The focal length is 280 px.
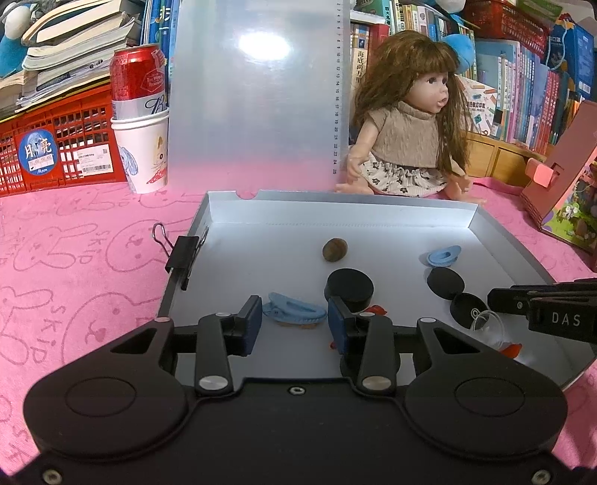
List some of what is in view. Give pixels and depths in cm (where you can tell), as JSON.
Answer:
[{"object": "light blue plastic clip", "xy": [294, 313], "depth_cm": 16.5}, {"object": "black binder clip", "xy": [183, 257], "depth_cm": 16.3}, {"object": "red crate", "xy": [55, 149]}, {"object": "shallow grey tray", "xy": [373, 209], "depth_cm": 26.3}, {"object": "brown nut", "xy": [334, 250], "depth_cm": 21.7}, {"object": "paper cup", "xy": [143, 126], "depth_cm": 26.0}]

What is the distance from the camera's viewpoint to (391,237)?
0.833 ft

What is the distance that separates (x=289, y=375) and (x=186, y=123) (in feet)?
0.953

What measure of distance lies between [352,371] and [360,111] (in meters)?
0.312

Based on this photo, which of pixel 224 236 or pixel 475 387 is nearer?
pixel 475 387

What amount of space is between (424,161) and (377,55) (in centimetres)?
15.4

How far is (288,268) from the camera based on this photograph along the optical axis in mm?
209

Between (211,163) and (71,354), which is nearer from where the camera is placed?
(71,354)

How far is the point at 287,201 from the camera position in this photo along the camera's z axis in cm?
25.3

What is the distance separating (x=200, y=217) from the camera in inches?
8.52

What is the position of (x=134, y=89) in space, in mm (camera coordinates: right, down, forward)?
(-173, -154, 230)

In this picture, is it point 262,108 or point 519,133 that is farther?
point 519,133

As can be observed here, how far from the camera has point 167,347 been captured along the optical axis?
0.245 ft

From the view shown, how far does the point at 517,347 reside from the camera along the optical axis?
0.140 metres

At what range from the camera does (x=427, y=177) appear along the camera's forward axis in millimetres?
363

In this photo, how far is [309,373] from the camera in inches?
5.49

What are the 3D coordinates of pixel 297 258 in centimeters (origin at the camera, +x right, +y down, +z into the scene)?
(0.1, 1.8, 21.9)

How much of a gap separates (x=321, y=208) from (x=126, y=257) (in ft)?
0.594
